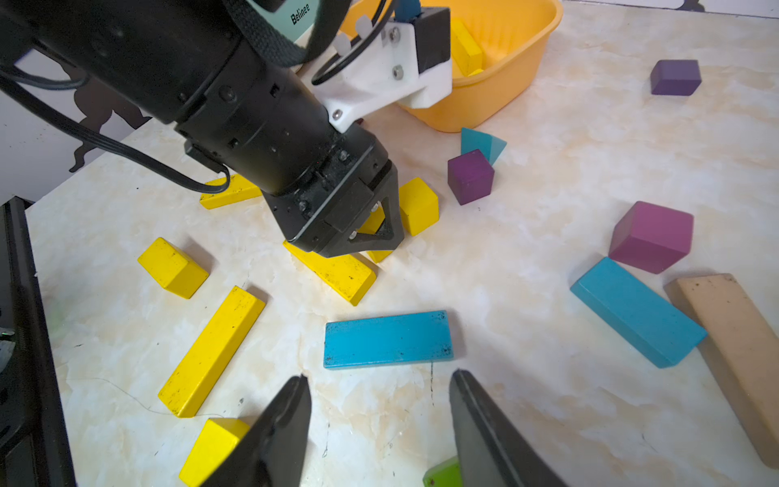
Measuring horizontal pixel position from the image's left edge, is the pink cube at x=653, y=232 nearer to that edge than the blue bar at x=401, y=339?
No

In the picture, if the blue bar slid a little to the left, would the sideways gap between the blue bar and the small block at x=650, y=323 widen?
Yes

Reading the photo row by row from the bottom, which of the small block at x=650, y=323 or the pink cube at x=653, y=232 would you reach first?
The small block

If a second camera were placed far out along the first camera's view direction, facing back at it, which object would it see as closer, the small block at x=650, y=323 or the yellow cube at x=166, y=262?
The yellow cube

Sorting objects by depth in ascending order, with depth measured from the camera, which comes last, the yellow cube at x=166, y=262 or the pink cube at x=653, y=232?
The yellow cube

